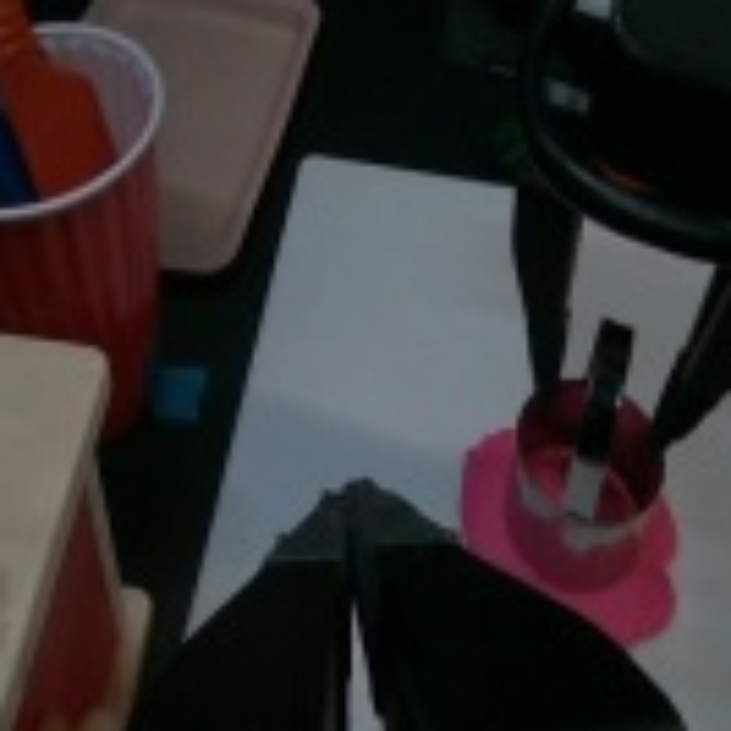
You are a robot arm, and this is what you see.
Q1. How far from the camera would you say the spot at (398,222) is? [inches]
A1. Roughly 17.7 in from the viewpoint.

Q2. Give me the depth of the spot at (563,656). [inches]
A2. The depth is 3.4 in.

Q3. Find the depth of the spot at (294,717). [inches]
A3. Around 3.1 in.

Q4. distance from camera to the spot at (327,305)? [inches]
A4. It's 16.3 in away.

